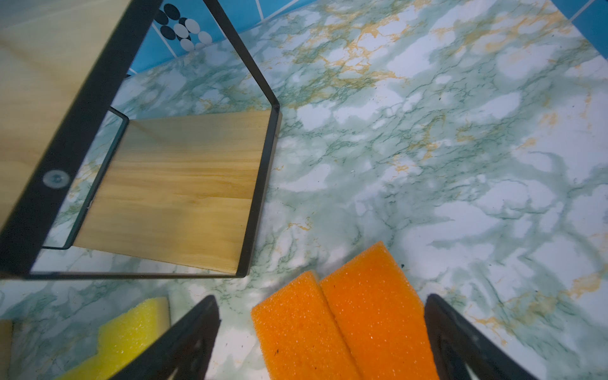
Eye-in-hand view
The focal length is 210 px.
(1) To approach the yellow sponge @ (131, 331), should a gripper at the image's centre head right or left in the picture?
Solution: left
(2) Looking from the camera, should the label 'the orange rectangular foam sponge @ (376, 306) is on the left of the yellow sponge @ (131, 331)' be rejected?
Solution: yes
